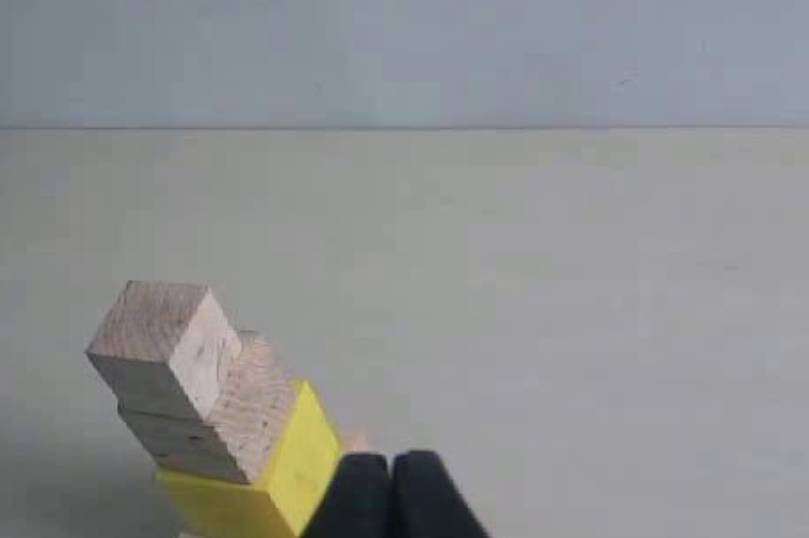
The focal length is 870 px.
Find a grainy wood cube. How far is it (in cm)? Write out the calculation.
Pixel: (162, 348)
Edges: (105, 319), (226, 375)
Size in pixels = sqrt((226 - 105)**2 + (375 - 319)**2) = 133 px
True size ~ 5.3 cm
Depth = focal length * true size / size in pixels = 870 * 5.3 / 133 = 34.7 cm
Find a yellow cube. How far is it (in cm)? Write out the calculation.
Pixel: (265, 512)
Edges: (190, 529), (334, 435)
Size in pixels = sqrt((334 - 190)**2 + (529 - 435)**2) = 172 px
True size ~ 8.4 cm
Depth = focal length * true size / size in pixels = 870 * 8.4 / 172 = 42.5 cm
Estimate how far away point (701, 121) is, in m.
0.669
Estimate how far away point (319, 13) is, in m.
0.683
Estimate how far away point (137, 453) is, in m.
0.586
